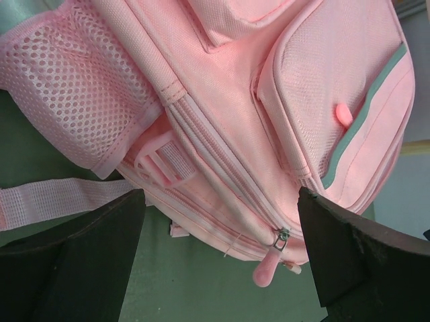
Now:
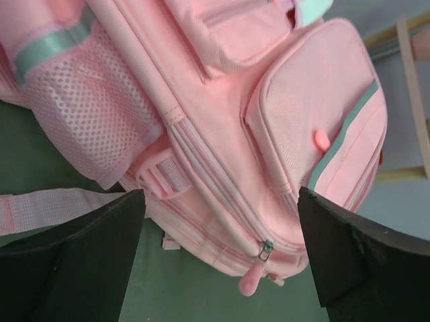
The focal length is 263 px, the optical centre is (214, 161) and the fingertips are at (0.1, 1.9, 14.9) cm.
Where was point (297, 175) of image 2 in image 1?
[317, 156]
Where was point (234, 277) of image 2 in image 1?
[247, 261]
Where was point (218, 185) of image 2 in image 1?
[227, 171]
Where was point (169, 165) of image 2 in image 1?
[171, 150]
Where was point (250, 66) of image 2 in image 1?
[261, 28]
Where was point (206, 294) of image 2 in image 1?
[219, 280]
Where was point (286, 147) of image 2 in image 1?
[305, 124]
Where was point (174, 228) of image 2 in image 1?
[180, 216]
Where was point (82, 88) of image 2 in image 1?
[62, 64]
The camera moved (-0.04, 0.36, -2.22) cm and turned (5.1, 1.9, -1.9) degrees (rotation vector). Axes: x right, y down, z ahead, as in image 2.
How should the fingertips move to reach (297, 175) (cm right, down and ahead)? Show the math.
In image 1: (317, 156)
Lens distortion: small
Without the rotation = (317, 156) rotated by (-5.1, -1.9, 1.9) degrees = (307, 183)
Disparity in x = 307 − 297 = 10 px
Pixels from centre = 307 − 214 = 93 px
Depth = (focal length × move right − pixels from centre × move ahead) / disparity = (263 × (-0.04) − 93 × (-2.22)) / 10 = (-10.52 − (-206.46)) / 10 = 195.94 / 10 = 19.6 cm
Right of the camera = (x − centre x) × depth / focal length = (297 − 214) × 19.6 / 263 = 6.2 cm
Down from the camera = (y − centre y) × depth / focal length = (175 − 161) × 19.6 / 263 = 1.0 cm
Offset = (right, down, depth) − fingertips = (6.2, 1.0, 19.6) − (0.1, 1.9, 14.9) = (6.1, -0.9, 4.7) cm
Would the fingertips close on that exact spot? no
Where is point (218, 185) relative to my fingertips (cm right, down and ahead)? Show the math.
In image 1: (227, 171)
Lens distortion: small
Without the rotation = (227, 171) rotated by (-5.1, -1.9, 1.9) degrees = (218, 195)
Disparity in y = 195 − 185 = 10 px
Pixels from centre = 195 − 161 = 34 px
Depth = (focal length × move down − pixels from centre × move ahead) / disparity = (263 × 0.36 − 34 × (-2.22)) / 10 = (94.68 − (-75.48)) / 10 = 170.16 / 10 = 17.0 cm
Right of the camera = (x − centre x) × depth / focal length = (218 − 214) × 17.0 / 263 = 0.3 cm
Down from the camera = (y − centre y) × depth / focal length = (185 − 161) × 17.0 / 263 = 1.6 cm
Offset = (right, down, depth) − fingertips = (0.3, 1.6, 17.0) − (0.1, 1.9, 14.9) = (0.2, -0.3, 2.1) cm
Would the fingertips close on that exact spot? no
